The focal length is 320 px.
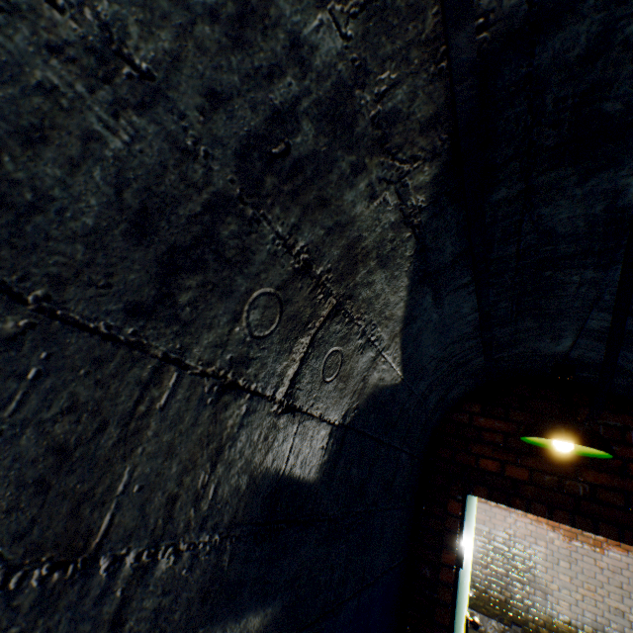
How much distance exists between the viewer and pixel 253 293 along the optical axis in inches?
27.8

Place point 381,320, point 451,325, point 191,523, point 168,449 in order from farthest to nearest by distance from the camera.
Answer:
point 451,325 > point 381,320 > point 191,523 > point 168,449

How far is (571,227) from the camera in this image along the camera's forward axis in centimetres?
106

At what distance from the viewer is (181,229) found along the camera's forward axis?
1.78 feet

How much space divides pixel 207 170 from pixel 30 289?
1.01 ft

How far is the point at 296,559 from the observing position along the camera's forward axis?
1.02 meters

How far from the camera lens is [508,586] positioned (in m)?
5.40

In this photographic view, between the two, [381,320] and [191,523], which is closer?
[191,523]

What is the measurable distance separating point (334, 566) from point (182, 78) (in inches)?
62.6

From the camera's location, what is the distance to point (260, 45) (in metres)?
0.50

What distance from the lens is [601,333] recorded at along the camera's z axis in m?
1.62

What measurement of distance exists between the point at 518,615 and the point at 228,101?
7.86m

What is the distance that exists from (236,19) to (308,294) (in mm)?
539

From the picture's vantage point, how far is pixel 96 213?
0.44 m

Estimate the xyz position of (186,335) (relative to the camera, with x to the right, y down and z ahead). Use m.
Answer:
(-0.25, 0.04, 0.60)

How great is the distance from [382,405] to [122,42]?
1.45 m

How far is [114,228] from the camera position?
0.46m

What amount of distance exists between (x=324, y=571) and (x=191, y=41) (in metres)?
1.56

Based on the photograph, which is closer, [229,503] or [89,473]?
[89,473]

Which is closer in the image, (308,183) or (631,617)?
(308,183)

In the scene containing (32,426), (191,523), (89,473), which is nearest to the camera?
(32,426)

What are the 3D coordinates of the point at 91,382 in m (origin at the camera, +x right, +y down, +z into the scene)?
(-0.34, 0.10, 0.48)

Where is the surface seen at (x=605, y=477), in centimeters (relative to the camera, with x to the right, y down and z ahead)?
(184, 102, 201)
